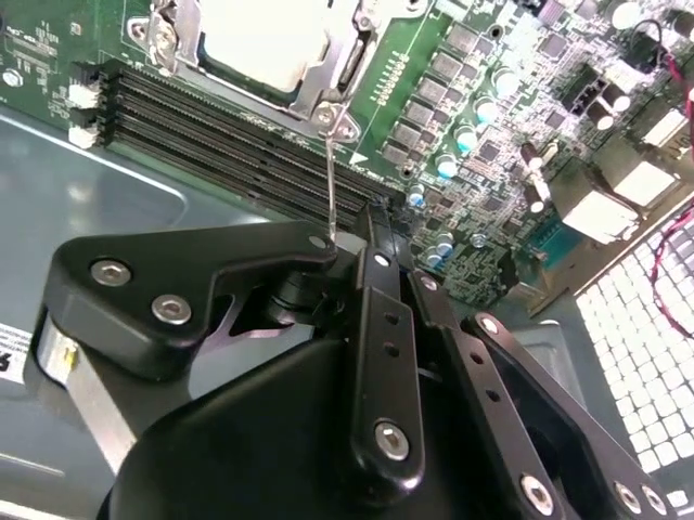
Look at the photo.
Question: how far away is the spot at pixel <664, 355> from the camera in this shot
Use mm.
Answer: 138mm.

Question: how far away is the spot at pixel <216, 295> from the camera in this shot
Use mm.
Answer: 85mm.

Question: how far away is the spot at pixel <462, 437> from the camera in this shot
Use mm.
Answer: 76mm.

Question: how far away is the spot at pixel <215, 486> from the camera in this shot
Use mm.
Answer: 53mm.

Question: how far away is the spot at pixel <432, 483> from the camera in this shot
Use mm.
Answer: 66mm.

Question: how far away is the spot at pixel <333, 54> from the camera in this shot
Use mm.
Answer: 164mm.

